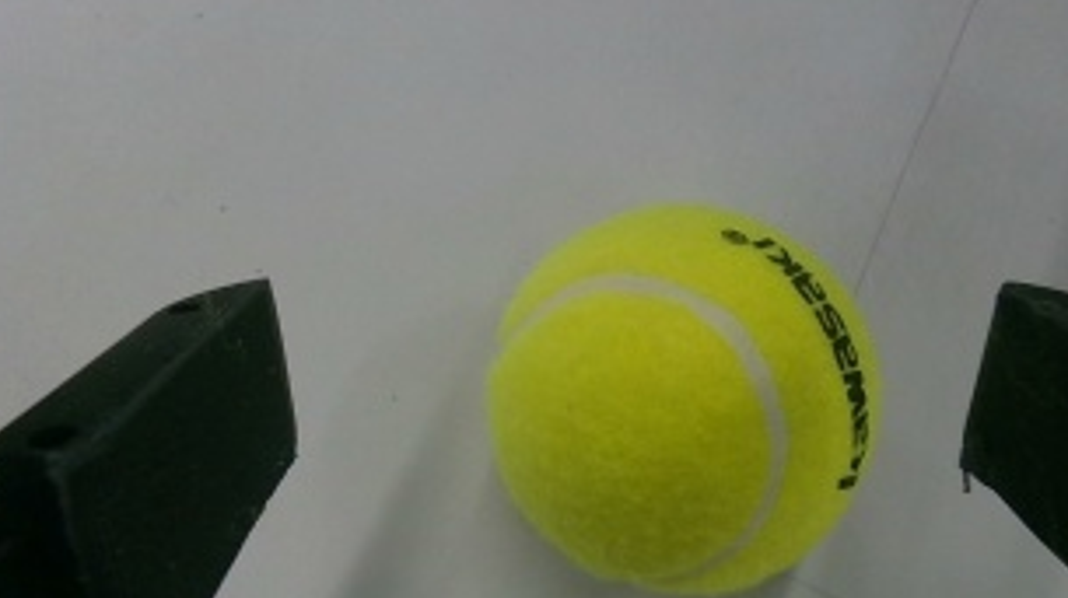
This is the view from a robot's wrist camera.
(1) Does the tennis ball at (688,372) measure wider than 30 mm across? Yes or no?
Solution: Yes.
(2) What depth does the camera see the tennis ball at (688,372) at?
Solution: Approximately 0.105 m.
